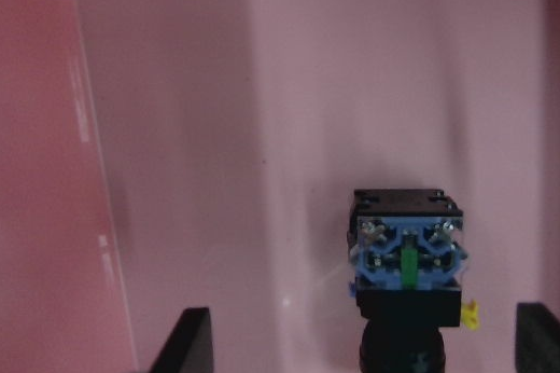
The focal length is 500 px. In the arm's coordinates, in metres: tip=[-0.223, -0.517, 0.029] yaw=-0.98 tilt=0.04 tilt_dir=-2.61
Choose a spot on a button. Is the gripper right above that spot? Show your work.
Button: pixel (406, 264)
Spot straight below the gripper: (360, 316)
Offset right in the picture ≈ 0.014 m
Offset up in the picture ≈ 0.019 m
Picture right, in the arm's axes = (cos(yaw), sin(yaw)) = (cos(-0.98), sin(-0.98)) = (0.557, -0.830)
Picture up, in the arm's axes = (-sin(yaw), cos(yaw)) = (0.830, 0.557)
Move = offset right × picture right + offset up × picture up = 0.014 × (0.557, -0.830) + 0.019 × (0.830, 0.557) = (0.024, -0.001) m
Goal = tip + move = (-0.223, -0.517) + (0.024, -0.001) = (-0.199, -0.518) m
Distance to move = √(0.024² + (-0.001)²) = 0.024 m
Lined up (within 0.02 m)? 0.024 ≥ 0.02, so no
